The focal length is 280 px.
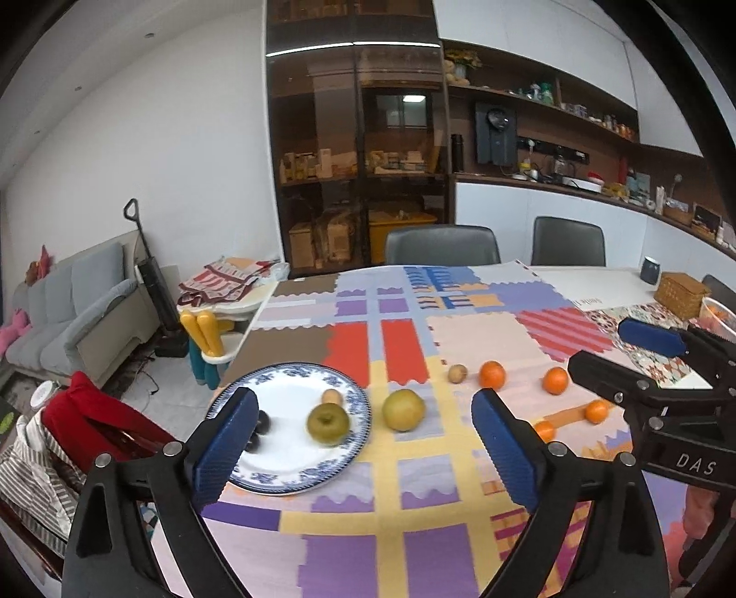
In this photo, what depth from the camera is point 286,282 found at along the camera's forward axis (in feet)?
2.445

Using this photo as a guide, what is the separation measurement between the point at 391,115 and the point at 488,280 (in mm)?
986

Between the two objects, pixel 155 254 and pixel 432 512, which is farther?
pixel 155 254

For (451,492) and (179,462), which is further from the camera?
(451,492)

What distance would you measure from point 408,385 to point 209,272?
1.440m

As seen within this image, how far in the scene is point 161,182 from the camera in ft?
4.434

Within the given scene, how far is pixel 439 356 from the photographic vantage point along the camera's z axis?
430 mm

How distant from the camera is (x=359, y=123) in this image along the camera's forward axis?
106.0cm

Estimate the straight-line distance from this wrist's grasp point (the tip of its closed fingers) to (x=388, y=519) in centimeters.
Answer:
18.2

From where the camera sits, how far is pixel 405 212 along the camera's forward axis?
1.340 m

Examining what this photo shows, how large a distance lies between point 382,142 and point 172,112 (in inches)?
54.69

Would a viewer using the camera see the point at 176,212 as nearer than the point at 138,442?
No

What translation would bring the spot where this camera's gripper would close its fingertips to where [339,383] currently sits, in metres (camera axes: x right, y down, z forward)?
(-0.035, 0.061, 0.247)

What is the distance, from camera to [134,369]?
1.487 metres

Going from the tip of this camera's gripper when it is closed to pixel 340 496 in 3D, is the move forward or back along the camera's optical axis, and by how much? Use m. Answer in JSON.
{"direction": "forward", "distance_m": 0.110}

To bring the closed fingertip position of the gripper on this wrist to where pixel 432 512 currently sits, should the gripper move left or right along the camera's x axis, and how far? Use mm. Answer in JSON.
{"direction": "right", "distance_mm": 65}

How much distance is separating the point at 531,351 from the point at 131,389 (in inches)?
80.48

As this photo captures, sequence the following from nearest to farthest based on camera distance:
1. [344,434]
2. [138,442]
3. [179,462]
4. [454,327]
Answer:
1. [179,462]
2. [344,434]
3. [138,442]
4. [454,327]

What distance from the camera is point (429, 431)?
30.7 cm

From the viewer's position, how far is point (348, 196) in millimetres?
1306

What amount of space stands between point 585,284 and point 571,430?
0.581 m

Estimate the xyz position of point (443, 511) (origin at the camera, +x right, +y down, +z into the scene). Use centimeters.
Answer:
(7.6, 19.1, 21.5)

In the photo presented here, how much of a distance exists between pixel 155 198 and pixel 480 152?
207.0 centimetres

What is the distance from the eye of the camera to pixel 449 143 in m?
1.107

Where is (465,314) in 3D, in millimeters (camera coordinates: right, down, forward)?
(199, 3, 538)

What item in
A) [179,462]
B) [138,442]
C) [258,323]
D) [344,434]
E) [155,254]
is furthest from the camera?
[155,254]

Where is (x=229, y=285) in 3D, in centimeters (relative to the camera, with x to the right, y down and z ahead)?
(-68.8, -13.8, 132.2)
